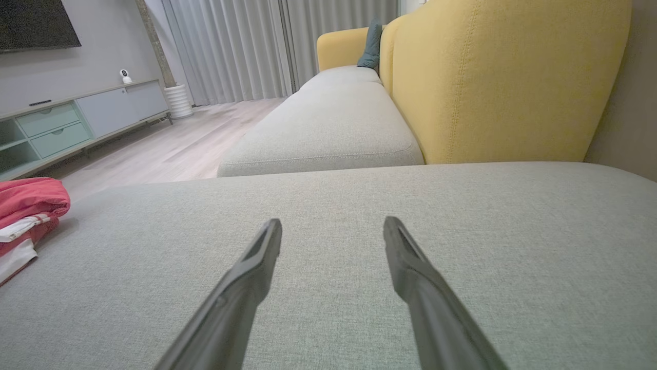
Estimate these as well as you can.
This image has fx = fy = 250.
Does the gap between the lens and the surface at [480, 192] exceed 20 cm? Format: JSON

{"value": true}

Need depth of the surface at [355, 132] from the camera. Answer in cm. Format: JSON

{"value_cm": 68.7}

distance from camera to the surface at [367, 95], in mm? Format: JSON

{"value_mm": 1079}

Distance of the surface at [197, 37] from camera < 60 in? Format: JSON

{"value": false}

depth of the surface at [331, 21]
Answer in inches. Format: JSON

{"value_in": 124.6}

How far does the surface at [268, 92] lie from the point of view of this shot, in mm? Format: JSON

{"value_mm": 3688}

